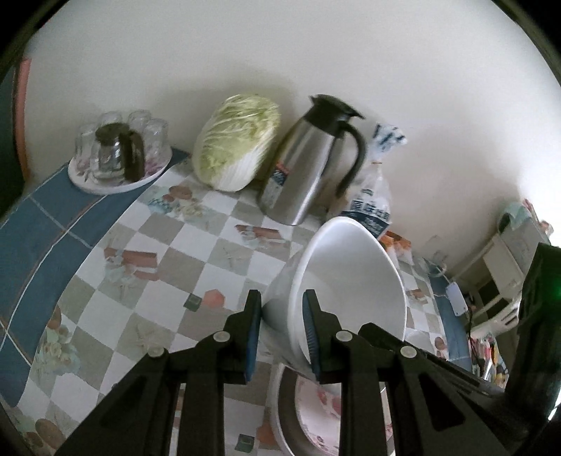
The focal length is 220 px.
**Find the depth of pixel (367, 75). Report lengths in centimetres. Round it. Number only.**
34

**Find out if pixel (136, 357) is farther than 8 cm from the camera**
yes

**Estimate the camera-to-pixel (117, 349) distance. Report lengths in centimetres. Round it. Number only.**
18

